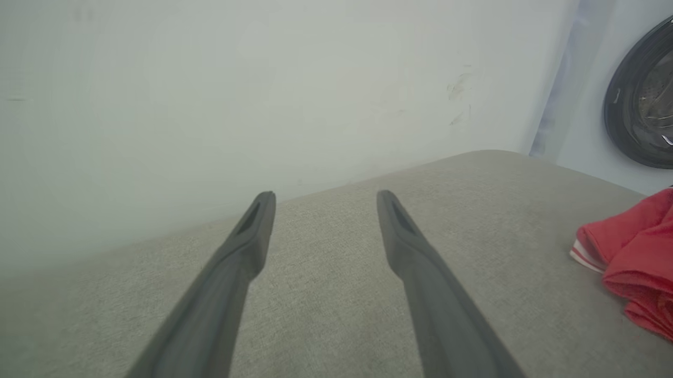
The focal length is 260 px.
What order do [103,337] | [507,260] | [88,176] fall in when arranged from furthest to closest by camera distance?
[88,176] > [507,260] > [103,337]

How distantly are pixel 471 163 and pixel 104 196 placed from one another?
2.035 feet

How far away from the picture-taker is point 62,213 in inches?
14.81

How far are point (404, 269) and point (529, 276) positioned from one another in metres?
0.224

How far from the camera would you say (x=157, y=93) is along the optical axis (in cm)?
37.9

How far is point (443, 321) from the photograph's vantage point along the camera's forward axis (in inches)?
2.29

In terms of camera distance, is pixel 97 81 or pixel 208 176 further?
pixel 208 176

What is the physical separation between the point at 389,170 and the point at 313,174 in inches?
8.44

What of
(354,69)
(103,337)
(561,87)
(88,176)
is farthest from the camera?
(561,87)

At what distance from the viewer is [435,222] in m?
0.303

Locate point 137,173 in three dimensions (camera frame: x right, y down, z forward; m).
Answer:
(-0.314, -0.010, 0.405)

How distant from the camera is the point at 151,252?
0.929 ft

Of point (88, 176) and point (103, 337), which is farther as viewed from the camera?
point (88, 176)

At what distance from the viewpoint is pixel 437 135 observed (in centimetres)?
69.8

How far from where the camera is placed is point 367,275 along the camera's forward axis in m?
0.234

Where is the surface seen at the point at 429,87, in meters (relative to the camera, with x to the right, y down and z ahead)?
(0.228, -0.224, 0.624)

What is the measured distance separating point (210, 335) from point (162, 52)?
43.6 cm

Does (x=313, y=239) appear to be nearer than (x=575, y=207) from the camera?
Yes

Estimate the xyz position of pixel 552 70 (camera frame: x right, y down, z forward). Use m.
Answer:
(0.727, -0.367, 0.836)

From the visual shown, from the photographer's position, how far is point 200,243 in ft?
0.960

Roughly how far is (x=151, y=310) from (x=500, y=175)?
1.597ft

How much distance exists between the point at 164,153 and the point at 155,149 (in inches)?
0.53

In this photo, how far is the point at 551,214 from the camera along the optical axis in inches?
12.43
